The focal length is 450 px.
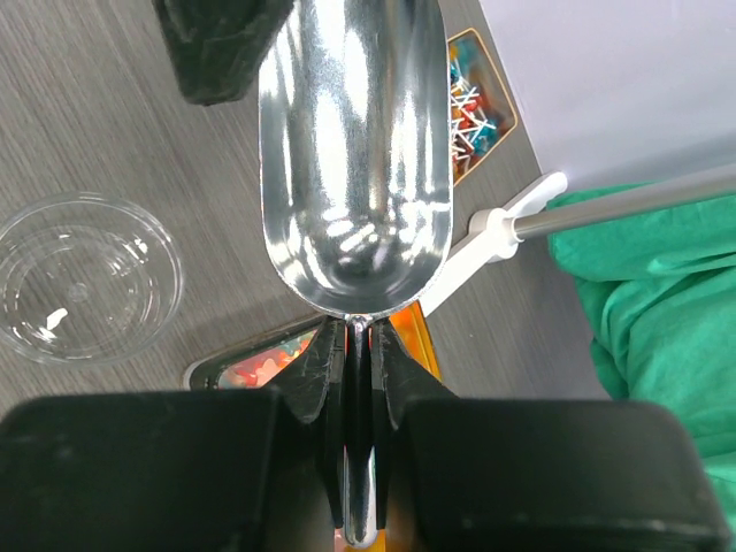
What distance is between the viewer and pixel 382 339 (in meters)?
0.120

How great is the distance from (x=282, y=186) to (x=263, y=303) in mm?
199

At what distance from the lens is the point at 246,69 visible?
9.5 centimetres

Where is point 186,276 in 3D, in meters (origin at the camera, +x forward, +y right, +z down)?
(0.292, -0.119, 0.001)

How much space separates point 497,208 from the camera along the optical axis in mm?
535

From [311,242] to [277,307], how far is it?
7.92 inches

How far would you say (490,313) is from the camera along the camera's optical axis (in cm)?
49.5

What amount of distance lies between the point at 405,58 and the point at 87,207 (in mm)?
217

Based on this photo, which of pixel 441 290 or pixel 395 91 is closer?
pixel 395 91

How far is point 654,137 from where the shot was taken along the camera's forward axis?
1.696 feet

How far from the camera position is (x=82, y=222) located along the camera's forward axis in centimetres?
25.8

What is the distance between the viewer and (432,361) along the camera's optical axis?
0.356 meters

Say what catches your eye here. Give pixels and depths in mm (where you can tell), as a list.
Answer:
- clear plastic cup [86,276]
- shiny metal scoop [351,150]: 136 mm

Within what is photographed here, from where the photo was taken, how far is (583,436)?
0.033 m

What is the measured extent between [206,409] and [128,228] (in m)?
0.278

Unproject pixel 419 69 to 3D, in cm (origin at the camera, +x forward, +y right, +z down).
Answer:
(13.8, 1.5, -6.3)

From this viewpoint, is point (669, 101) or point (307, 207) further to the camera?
point (669, 101)

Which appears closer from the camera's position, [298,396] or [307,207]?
[298,396]
